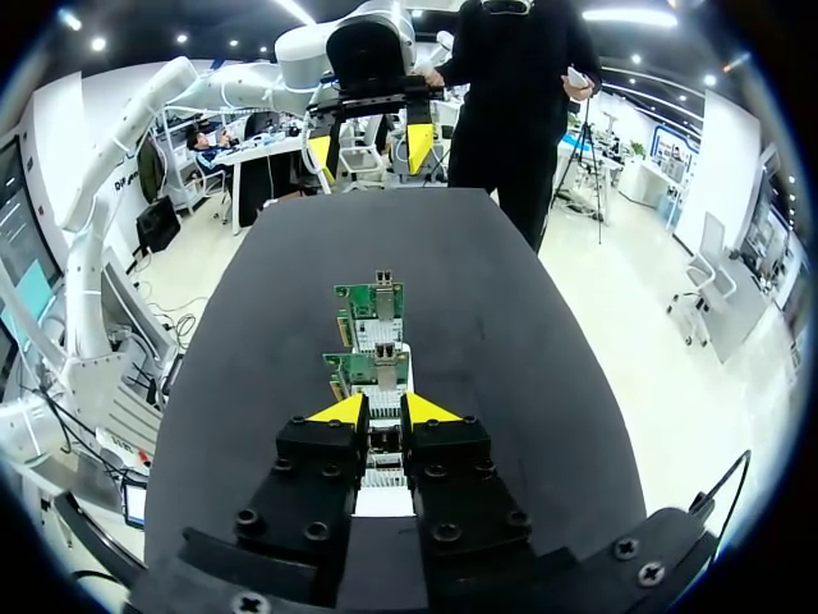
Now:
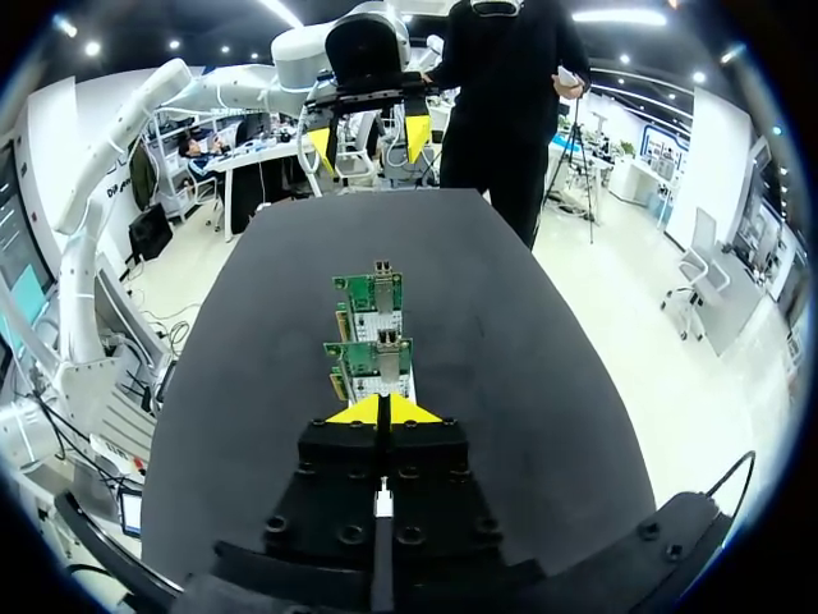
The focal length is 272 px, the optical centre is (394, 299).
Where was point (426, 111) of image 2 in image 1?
[428, 119]
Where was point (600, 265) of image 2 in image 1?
[607, 266]
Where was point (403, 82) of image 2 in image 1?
[406, 87]
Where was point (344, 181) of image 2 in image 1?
[353, 175]
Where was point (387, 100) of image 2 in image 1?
[391, 105]
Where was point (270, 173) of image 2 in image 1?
[279, 166]
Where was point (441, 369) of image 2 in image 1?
[440, 373]
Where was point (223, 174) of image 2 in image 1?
[231, 168]
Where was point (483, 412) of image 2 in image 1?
[480, 417]
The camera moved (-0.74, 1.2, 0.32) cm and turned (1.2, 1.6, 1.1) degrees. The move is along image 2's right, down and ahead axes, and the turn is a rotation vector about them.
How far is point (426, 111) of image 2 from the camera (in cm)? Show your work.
Match in image 1: (428, 119)
Lens distortion: too large to triangulate
Estimated depth ≈ 18.5 cm
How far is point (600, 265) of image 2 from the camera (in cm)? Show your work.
Match in image 1: (607, 266)
Lens distortion: too large to triangulate
Estimated depth ≈ 175.1 cm
